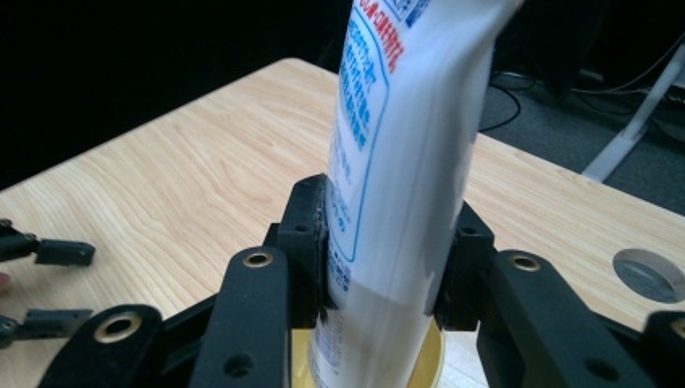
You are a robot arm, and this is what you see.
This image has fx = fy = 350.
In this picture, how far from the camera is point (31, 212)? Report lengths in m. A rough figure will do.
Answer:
0.37
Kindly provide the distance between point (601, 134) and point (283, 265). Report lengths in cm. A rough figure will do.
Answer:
173
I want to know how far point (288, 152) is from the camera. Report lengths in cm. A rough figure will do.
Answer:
42
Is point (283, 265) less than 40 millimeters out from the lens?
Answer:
No
